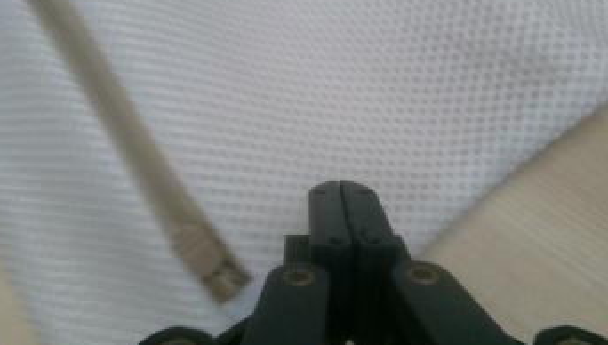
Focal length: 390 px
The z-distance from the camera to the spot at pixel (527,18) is 14.8 cm.
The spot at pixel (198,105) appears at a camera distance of 15.5 cm.
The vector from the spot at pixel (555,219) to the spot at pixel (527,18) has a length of 7.6 cm.
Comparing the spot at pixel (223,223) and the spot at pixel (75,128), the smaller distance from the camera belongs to the spot at pixel (223,223).
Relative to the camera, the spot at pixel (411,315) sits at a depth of 6.0 cm.
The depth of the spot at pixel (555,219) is 13.3 cm.
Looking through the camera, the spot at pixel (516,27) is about 14.8 cm away.
